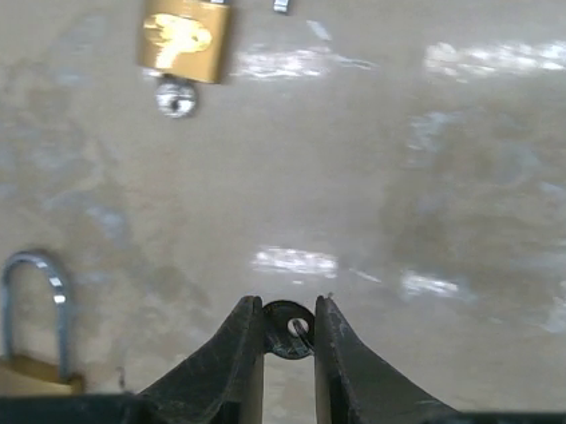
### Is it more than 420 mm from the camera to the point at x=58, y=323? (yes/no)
no

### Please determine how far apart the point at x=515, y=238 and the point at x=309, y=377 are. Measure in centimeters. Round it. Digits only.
11

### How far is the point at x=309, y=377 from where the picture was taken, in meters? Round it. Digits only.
0.24

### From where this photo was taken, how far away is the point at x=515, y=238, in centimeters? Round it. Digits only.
19

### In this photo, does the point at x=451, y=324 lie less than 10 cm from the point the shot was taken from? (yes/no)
no

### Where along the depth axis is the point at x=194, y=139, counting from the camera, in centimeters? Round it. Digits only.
24

